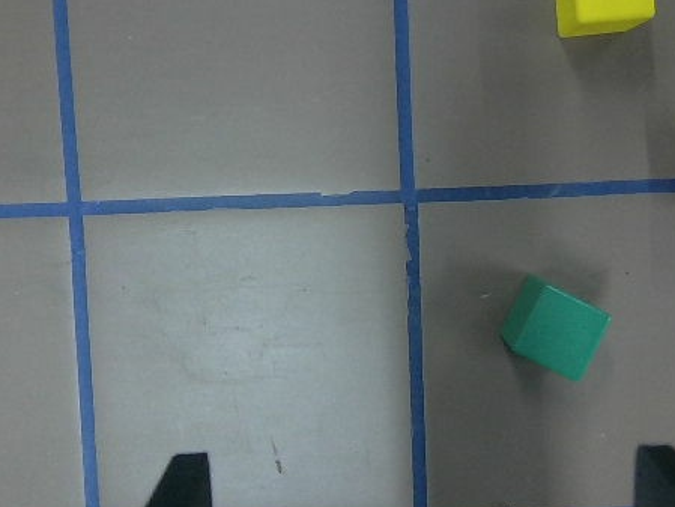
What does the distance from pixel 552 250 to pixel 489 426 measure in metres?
0.136

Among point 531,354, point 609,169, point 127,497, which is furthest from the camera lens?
point 127,497

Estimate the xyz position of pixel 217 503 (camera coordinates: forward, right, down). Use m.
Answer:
(0.526, -0.088, 0.182)

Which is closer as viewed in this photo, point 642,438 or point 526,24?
point 526,24

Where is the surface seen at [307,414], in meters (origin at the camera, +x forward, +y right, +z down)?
(0.515, -0.022, 0.117)

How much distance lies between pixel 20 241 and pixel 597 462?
1.469 ft

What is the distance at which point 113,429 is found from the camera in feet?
1.715

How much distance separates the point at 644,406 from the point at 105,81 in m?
0.452

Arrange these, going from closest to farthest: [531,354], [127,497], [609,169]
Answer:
[531,354], [609,169], [127,497]

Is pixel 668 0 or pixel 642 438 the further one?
pixel 642 438

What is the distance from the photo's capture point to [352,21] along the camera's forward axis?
48.2 cm

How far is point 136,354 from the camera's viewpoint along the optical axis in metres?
0.516

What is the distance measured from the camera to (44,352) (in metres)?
0.518

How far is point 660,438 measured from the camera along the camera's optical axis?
0.507 m

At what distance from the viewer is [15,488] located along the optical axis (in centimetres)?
53.1

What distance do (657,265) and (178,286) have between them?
34.5 centimetres

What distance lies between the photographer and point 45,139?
500 mm

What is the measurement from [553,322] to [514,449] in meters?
0.116

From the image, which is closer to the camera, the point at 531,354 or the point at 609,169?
the point at 531,354

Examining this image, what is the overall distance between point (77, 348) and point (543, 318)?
1.082 feet

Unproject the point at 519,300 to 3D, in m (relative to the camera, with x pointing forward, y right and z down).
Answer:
(0.491, 0.129, 0.033)

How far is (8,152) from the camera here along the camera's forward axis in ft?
1.650

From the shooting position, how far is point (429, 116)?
1.597 ft
